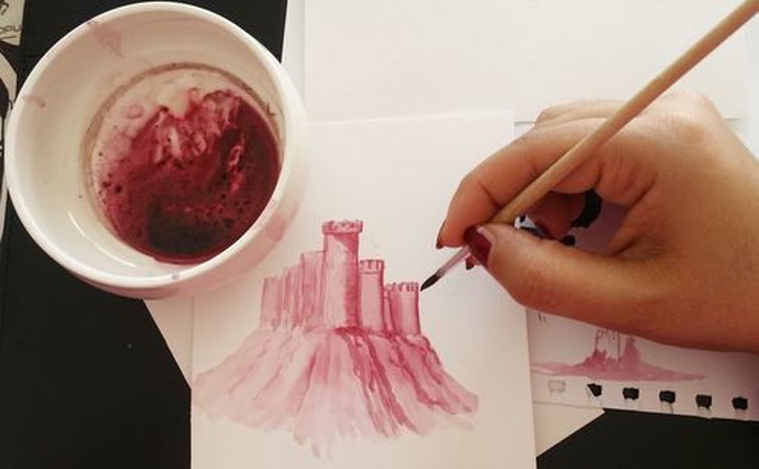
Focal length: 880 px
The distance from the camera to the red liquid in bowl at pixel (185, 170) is 32 centimeters.
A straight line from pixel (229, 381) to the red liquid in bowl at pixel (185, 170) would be 8 centimeters long.
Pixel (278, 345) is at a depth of 32 centimeters.
